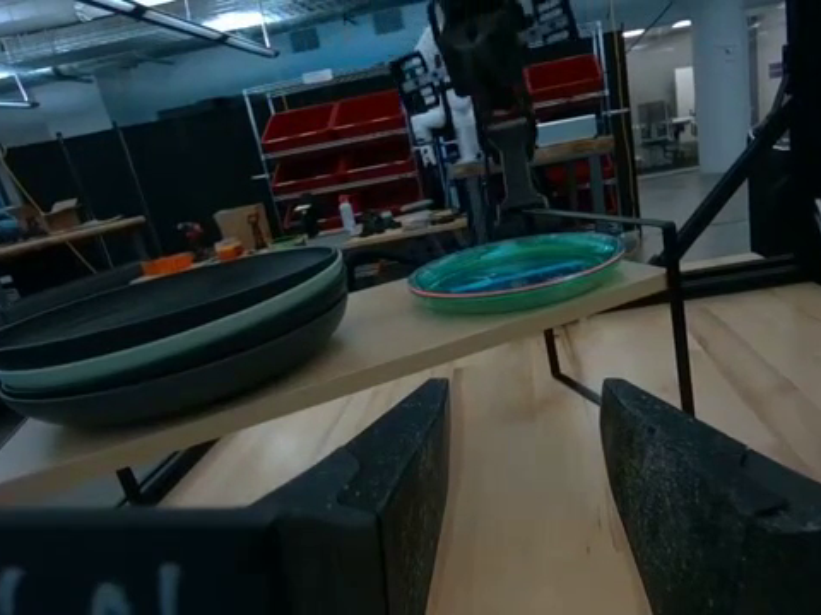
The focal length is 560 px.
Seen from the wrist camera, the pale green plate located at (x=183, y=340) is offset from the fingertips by 5.9 inches left.
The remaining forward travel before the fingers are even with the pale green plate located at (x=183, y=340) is 5.4 inches.
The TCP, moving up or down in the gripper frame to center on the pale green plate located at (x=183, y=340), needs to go 1.7 inches down.
